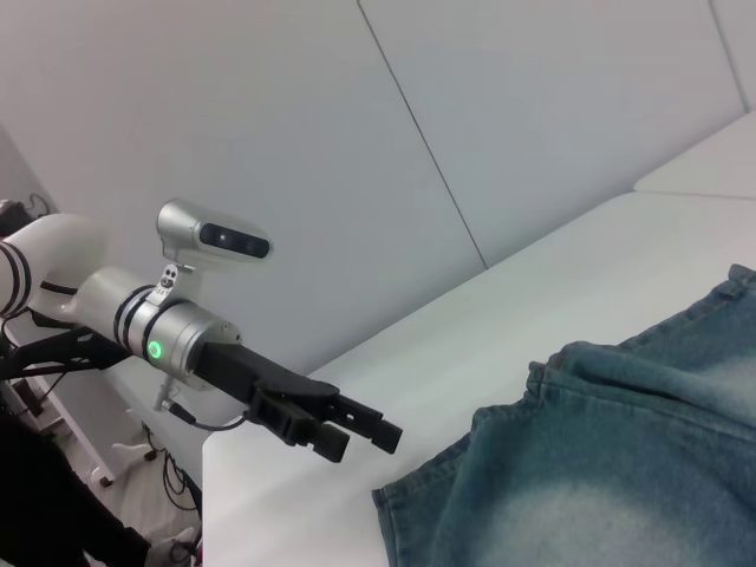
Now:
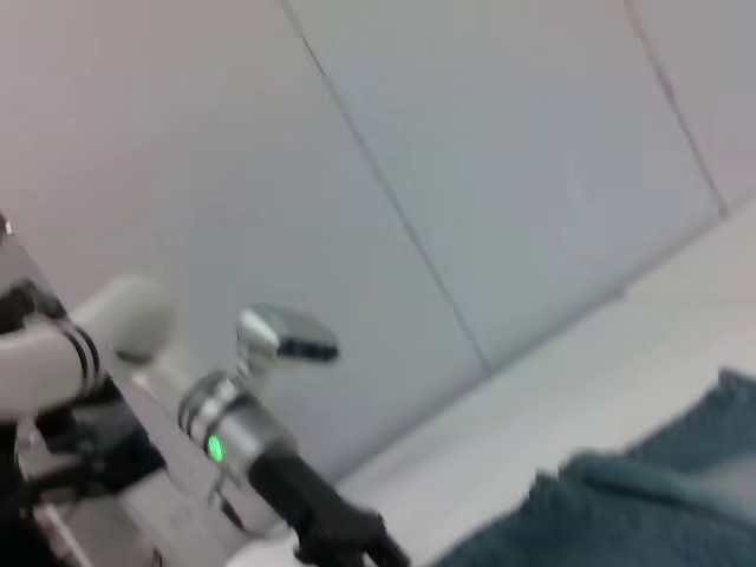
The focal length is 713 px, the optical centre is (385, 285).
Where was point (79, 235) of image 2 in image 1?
[52, 99]
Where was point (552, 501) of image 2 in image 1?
[546, 393]
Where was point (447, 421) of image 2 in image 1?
[438, 313]
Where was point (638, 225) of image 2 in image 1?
[653, 116]
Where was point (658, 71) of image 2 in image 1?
out of view
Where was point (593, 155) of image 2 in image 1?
[612, 36]
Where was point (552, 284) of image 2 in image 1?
[556, 176]
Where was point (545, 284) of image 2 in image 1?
[549, 176]
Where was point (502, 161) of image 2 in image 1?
[513, 38]
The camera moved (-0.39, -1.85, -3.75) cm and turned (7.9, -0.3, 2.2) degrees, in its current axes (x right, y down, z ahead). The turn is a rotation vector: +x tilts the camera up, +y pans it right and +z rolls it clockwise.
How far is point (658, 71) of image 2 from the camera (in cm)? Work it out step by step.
Same point in image 1: out of view, so can't triangulate
Estimated depth: about 92.4 cm
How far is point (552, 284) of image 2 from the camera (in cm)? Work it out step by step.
Same point in image 1: (556, 176)
Lens distortion: small
With the camera's turn undone = (556, 176) rotated by (-7.9, 0.3, -2.2) degrees = (555, 269)
Shift in y = 269 - 284 = -15 px
Pixels from centre = 269 - 285 = -16 px
Depth = (focal length * move down - pixels from centre * move ahead) / shift = (713 * (-1.85) - (-16) * (-3.75)) / (-15) = (-1319.05 - 60) / (-15) = -1379.05 / (-15) = 91.9 cm
